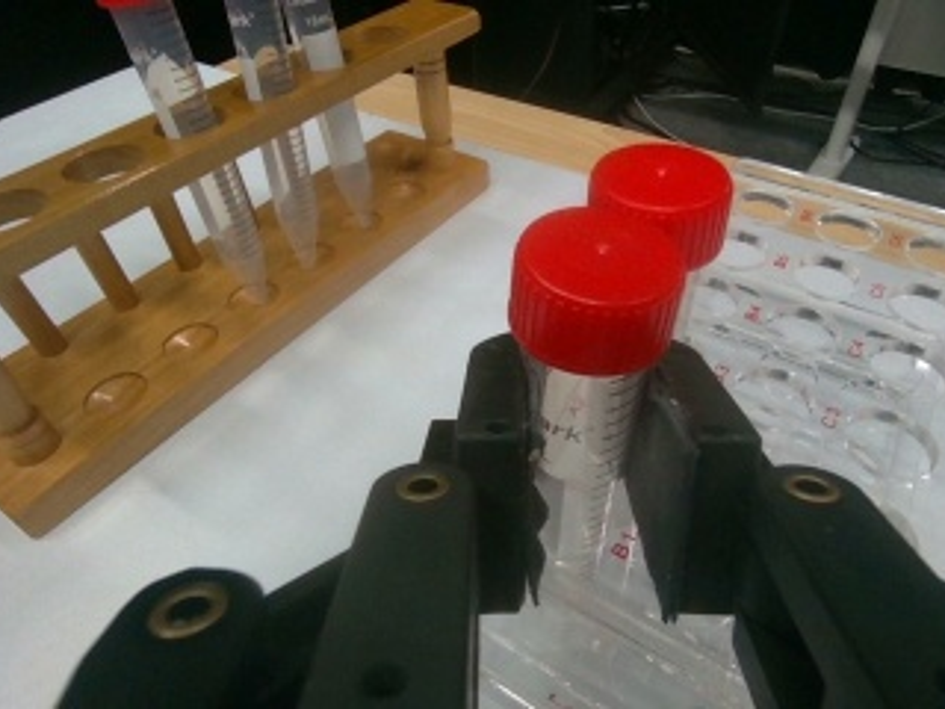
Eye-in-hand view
Give me the width of the red cap at <598, 261>, please.
0.6 inches.

Which one is more in the foreground, the red cap at <598, 261> or the wooden tube rack?
The red cap.

